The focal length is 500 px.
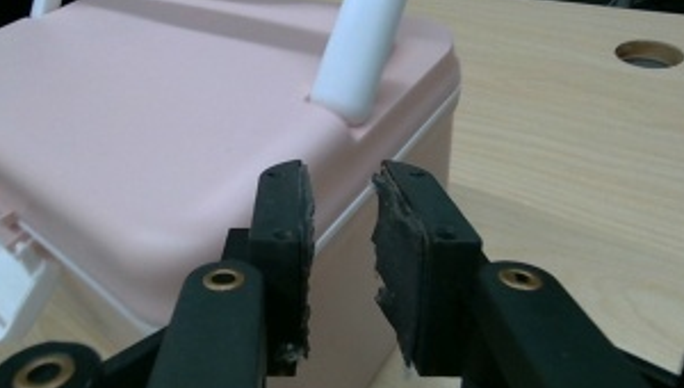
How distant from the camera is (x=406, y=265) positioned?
0.280 ft

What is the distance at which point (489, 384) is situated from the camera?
0.07m

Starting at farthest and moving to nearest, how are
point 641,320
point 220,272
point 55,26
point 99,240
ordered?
point 641,320 → point 55,26 → point 99,240 → point 220,272

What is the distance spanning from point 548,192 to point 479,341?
0.907 ft

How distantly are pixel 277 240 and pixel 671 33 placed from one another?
50.7 cm

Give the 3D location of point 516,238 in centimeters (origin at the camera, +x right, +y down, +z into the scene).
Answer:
(10.2, 2.6, 30.3)

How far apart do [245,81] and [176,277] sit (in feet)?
0.29

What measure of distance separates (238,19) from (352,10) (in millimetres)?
82

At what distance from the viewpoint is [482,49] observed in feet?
1.54

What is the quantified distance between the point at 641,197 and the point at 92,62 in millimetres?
316

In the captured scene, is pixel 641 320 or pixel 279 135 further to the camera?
pixel 641 320

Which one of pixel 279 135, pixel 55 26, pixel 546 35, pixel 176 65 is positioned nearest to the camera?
pixel 279 135

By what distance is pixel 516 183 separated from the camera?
0.34 meters

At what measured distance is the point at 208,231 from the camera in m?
0.10

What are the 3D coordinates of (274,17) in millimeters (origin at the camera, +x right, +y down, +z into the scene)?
(-29, -75, 205)

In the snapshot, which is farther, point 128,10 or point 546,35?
point 546,35

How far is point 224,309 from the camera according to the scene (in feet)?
0.21

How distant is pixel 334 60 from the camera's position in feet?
0.48

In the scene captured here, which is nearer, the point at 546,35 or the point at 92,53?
the point at 92,53

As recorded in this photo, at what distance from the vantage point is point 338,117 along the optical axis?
14.8cm

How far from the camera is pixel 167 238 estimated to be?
98mm

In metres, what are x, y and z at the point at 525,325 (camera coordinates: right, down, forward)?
(0.022, 0.016, 0.064)

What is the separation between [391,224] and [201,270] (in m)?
0.04
